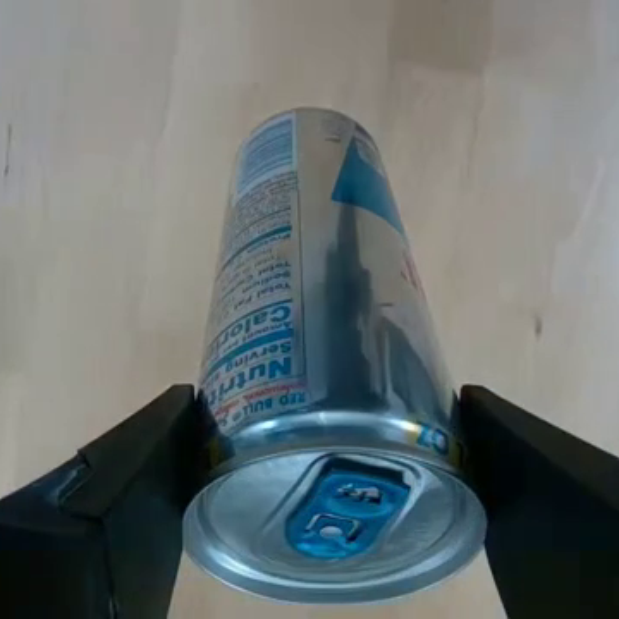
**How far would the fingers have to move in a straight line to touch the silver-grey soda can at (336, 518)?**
roughly 2.4 cm

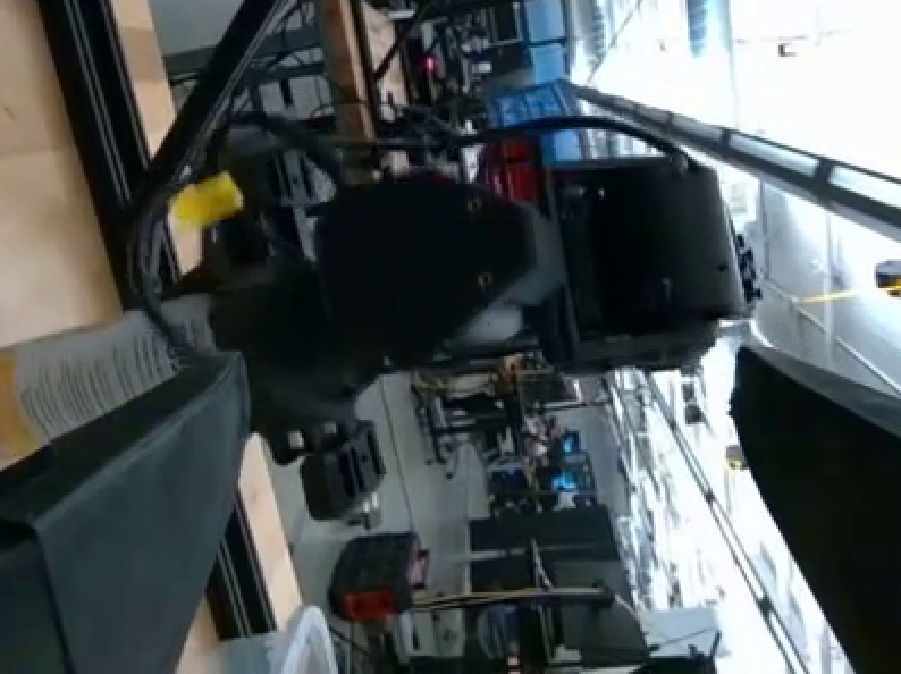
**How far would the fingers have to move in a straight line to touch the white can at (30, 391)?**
roughly 31.5 cm

